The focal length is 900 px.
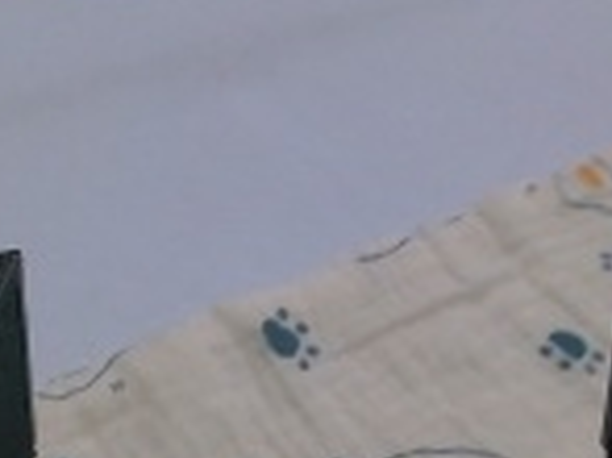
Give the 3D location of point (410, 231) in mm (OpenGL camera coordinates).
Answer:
(29, -1, -262)

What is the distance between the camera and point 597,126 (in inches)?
12.93

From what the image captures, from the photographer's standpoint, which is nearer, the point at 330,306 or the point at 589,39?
the point at 330,306

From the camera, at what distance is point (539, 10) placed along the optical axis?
38.3 centimetres

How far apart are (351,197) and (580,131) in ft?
0.335

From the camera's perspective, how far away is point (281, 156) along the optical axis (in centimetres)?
27.2

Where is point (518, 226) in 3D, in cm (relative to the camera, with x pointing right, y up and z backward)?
(6.3, 0.0, -27.5)

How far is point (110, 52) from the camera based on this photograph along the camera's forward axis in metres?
0.291

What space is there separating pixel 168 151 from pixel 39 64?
2.12 inches

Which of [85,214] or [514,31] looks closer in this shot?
[85,214]

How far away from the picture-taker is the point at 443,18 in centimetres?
36.0

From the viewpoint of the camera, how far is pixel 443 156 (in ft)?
0.958

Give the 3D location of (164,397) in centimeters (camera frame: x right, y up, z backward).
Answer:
(-3.2, -3.8, -20.0)

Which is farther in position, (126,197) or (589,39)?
(589,39)

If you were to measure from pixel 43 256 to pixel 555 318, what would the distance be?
13.7cm

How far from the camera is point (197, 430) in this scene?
195mm

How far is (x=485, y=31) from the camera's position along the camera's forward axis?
36.0cm

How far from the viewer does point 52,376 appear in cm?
19.6

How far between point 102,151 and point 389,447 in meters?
0.116

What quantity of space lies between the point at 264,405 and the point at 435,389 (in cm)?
4.4

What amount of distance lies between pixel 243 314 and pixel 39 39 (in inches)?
4.93
